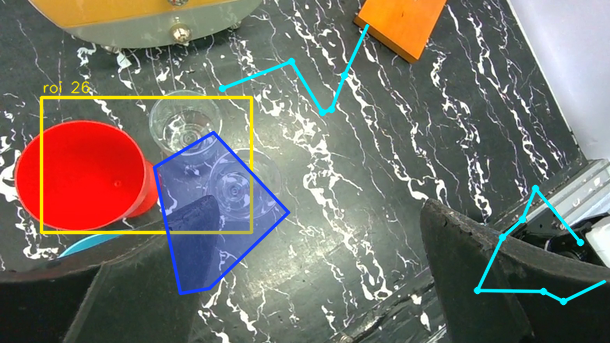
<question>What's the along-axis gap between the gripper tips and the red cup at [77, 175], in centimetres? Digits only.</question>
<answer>10.1</answer>
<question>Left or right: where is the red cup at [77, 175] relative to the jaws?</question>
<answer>left</answer>
